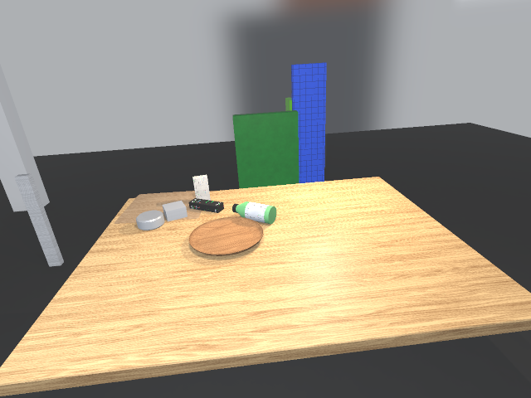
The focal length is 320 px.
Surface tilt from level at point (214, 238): 0 degrees
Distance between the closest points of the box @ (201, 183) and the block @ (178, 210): 0.064 m
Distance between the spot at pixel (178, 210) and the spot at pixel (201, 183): 0.147 m
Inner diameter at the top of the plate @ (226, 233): 0.214 m
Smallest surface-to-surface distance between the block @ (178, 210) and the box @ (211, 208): 0.023 m
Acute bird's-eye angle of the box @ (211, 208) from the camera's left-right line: 25 degrees
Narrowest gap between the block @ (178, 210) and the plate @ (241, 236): 0.118 m
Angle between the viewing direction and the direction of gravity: 67 degrees
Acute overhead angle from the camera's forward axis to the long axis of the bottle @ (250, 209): 60 degrees
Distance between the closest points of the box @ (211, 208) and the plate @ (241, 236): 0.079 m
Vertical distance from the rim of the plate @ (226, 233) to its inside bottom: 0.017 m
